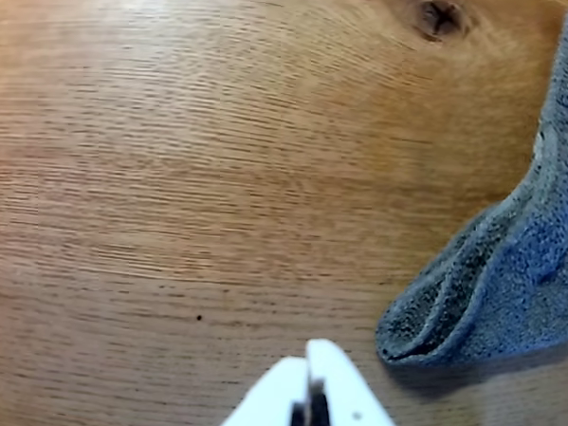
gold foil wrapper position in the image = gold foil wrapper not visible
distance camera to the spot at (137, 204) (mm) = 123
grey cloth position in the image = (508, 273)
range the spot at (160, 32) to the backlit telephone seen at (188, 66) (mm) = not in view
